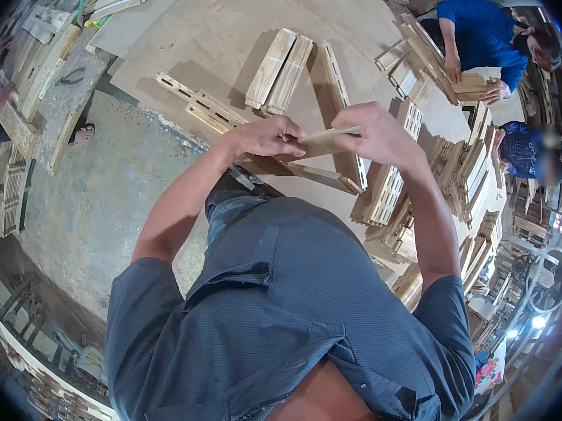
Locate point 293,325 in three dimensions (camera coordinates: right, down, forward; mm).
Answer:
(13, 110, 185)

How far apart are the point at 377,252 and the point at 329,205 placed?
293 mm

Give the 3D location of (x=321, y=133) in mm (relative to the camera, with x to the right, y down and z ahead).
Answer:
(67, -128, 340)

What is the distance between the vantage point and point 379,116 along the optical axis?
24.1cm

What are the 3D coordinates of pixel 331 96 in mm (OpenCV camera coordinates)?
(136, -305, 513)

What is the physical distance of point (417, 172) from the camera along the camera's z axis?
253mm

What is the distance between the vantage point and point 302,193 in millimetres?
576

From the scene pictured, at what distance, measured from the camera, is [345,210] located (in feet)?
2.085

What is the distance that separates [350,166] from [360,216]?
164 millimetres

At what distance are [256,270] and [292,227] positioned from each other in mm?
98

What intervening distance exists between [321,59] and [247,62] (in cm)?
20.6

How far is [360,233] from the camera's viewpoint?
66.3 centimetres

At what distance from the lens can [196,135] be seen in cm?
46.4

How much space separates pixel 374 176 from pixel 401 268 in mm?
454

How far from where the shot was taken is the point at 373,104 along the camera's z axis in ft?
0.814

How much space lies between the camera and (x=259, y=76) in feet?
1.410

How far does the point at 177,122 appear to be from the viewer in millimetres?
446
